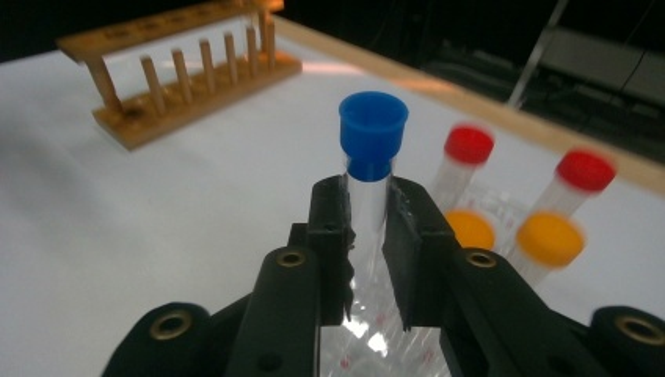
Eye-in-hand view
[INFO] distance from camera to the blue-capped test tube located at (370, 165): 68 millimeters
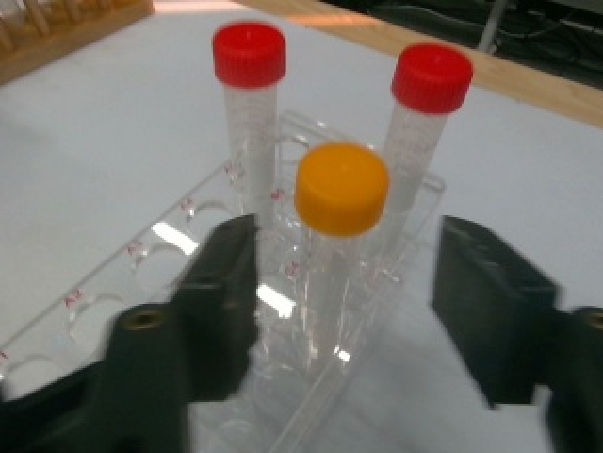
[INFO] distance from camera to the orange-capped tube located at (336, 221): 89 millimeters
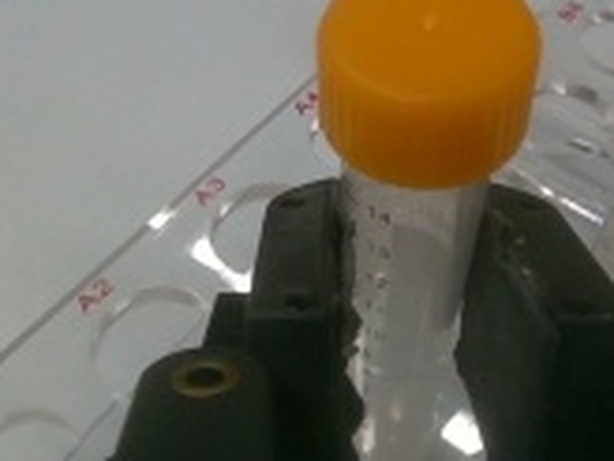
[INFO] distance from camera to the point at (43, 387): 110 millimeters
